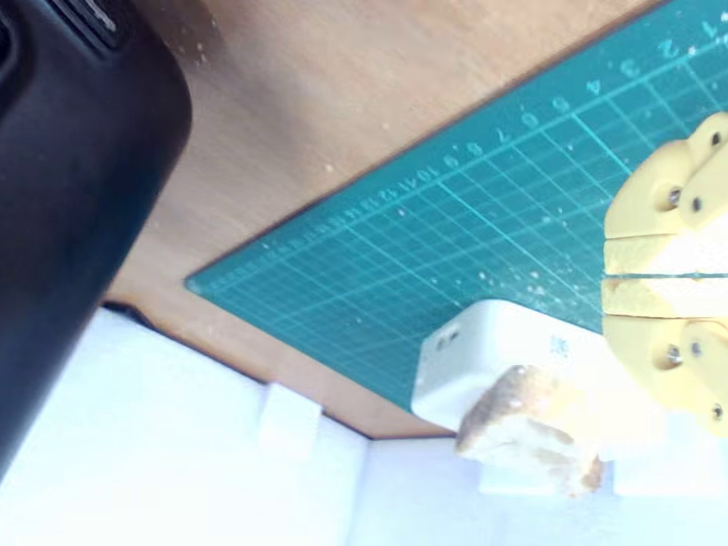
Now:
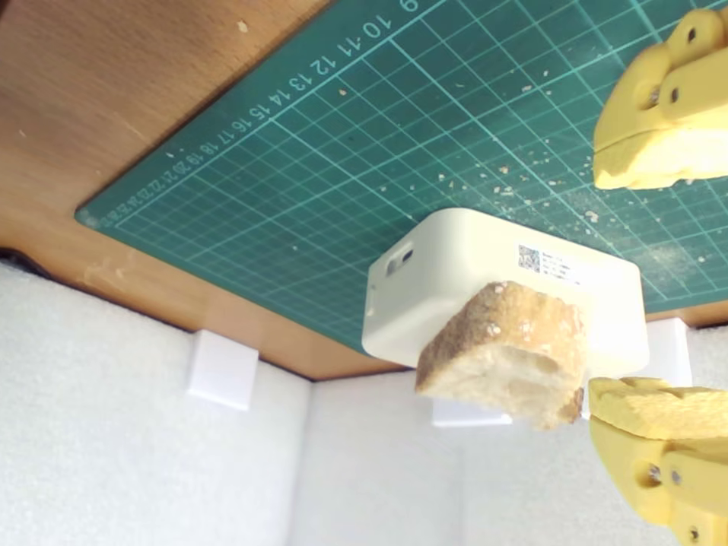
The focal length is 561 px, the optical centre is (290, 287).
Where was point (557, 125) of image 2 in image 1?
[575, 245]
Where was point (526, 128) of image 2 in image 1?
[549, 246]
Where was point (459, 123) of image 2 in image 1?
[495, 239]
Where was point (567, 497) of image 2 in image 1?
out of view
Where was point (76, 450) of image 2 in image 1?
[162, 478]
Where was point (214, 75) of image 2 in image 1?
[305, 195]
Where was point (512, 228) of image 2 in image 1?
[546, 319]
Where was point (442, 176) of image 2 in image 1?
[483, 275]
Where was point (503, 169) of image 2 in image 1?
[533, 273]
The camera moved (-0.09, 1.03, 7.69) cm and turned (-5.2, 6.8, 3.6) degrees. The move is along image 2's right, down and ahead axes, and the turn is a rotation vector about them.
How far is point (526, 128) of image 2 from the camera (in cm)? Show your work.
In image 1: (549, 246)
Lens distortion: small
With the camera's turn undone = (549, 246) rotated by (5.2, -6.8, -3.6) degrees = (470, 184)
Disparity in x = 470 − 526 = -56 px
Pixels from centre = 470 − 290 = 180 px
Depth = (focal length × move right − pixels from centre × move ahead) / disparity = (561 × (-0.09) − 180 × 7.69) / (-56) = (-50.49 − 1384.2) / (-56) = -1434.69 / (-56) = 25.6 cm
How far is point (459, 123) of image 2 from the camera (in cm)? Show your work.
In image 1: (495, 239)
Lens distortion: small
With the camera's turn undone = (495, 239) rotated by (5.2, -6.8, -3.6) degrees = (420, 179)
Disparity in y = 179 − 123 = 56 px
Pixels from centre = 179 − 287 = -108 px
Depth = (focal length × move down − pixels from centre × move ahead) / disparity = (561 × 1.03 − (-108) × 7.69) / 56 = (577.83 − (-830.52)) / 56 = 1408.35 / 56 = 25.1 cm
